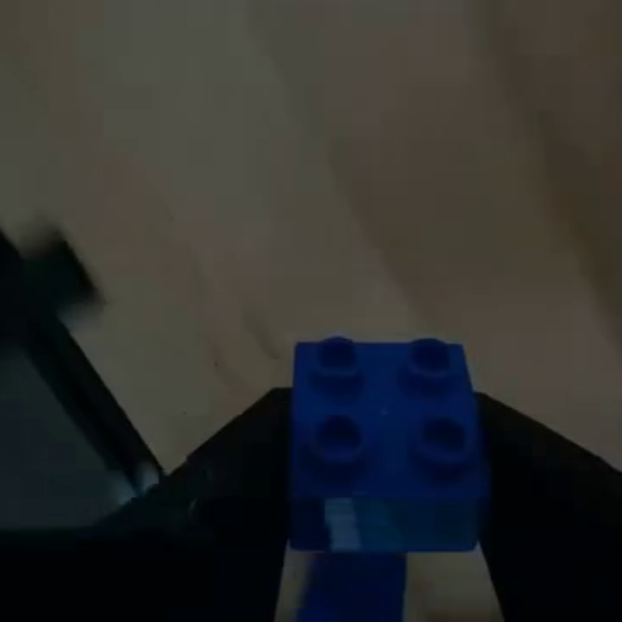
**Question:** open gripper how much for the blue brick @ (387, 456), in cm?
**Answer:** about 2.8 cm

